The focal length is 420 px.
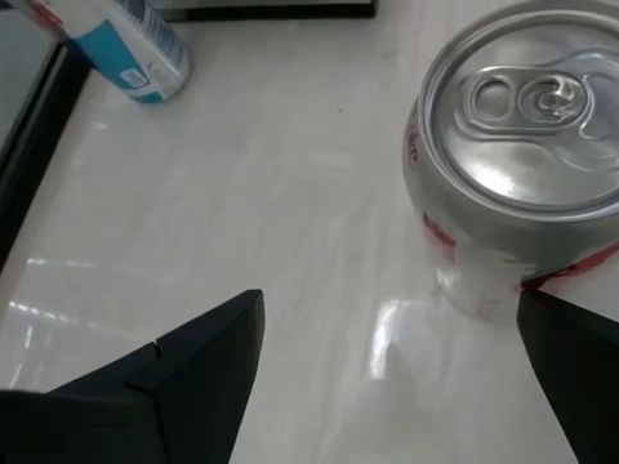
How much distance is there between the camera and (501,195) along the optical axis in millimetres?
84

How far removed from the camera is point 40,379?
0.888 feet

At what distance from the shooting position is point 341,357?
0.208 m

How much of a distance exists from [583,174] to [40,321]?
0.316 m

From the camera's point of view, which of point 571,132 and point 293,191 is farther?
point 293,191

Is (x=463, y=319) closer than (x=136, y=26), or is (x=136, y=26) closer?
(x=463, y=319)

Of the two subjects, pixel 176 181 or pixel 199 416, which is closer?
pixel 199 416

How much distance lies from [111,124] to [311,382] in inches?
9.09

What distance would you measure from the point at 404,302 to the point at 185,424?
0.153 meters

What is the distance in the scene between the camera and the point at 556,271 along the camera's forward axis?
0.092 m

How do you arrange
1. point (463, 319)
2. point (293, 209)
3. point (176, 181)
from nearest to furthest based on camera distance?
point (463, 319) < point (293, 209) < point (176, 181)

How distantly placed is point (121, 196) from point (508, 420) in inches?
10.47

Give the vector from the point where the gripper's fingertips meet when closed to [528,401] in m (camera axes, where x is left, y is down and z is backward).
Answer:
(-0.073, 0.054, -0.063)

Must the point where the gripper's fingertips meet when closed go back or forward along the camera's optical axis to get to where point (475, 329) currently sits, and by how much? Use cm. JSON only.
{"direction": "forward", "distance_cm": 8.2}

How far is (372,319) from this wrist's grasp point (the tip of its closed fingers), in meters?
0.105

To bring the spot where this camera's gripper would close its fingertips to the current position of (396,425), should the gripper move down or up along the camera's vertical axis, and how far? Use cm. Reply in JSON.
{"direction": "down", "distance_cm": 6.9}

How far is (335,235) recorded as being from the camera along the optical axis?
23.4 centimetres

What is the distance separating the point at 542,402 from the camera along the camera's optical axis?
0.169 m

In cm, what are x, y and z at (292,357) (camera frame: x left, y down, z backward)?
(0.8, 6.5, -21.7)

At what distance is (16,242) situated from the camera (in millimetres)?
309

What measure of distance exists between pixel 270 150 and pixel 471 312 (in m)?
0.154

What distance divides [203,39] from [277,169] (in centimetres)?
12.2

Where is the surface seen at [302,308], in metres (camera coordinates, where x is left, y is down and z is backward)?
(0.003, 0.041, -0.225)

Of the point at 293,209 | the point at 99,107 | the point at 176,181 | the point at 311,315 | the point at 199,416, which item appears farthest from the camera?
the point at 99,107

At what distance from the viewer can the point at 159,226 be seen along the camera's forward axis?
0.279 metres

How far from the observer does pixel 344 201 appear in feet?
0.782

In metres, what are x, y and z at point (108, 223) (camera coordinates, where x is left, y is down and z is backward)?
(0.132, -0.006, -0.293)
